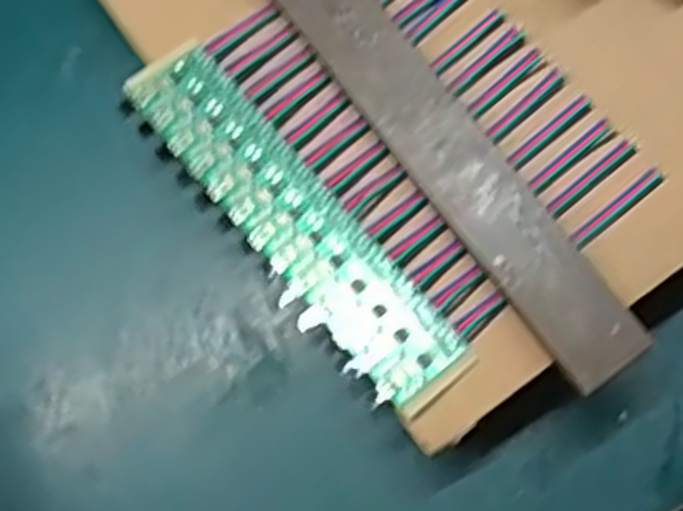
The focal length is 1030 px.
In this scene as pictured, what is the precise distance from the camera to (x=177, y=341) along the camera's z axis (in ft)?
1.367

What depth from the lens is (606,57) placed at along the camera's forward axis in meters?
0.380

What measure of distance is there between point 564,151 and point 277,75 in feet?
0.371

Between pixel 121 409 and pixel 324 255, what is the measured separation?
0.109 metres

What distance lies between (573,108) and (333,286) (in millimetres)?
112

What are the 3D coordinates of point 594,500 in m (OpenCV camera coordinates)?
(0.095, 0.092, 0.385)

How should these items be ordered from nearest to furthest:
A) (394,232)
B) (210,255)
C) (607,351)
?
1. (607,351)
2. (394,232)
3. (210,255)

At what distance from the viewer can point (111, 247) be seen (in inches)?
16.88

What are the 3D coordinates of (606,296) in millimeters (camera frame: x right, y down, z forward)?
(91, 14, 349)

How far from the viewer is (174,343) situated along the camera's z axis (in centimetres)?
41.7

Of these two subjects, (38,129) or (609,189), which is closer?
(609,189)

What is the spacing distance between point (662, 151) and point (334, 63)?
0.125 meters

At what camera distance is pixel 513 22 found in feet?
1.278

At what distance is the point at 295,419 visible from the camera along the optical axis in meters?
0.406

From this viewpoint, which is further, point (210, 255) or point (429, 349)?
point (210, 255)

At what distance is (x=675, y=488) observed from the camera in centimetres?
38.2

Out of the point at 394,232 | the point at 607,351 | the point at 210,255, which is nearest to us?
the point at 607,351

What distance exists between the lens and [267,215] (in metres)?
0.381

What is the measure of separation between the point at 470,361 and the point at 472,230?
46 mm

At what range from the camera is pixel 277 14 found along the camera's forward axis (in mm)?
397

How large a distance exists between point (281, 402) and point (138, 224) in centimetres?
9.5

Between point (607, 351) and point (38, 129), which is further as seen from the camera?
point (38, 129)

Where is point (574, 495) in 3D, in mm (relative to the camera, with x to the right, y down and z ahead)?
(88, 91, 385)
